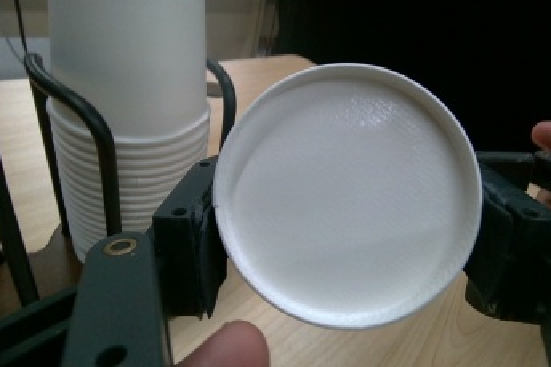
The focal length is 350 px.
How much jaw opening does the white paper cup require? Roughly is fine. Answer: around 2 inches
How far does the white paper cup lie from the point of view of this shot? Roughly is fine. Answer: around 3 inches
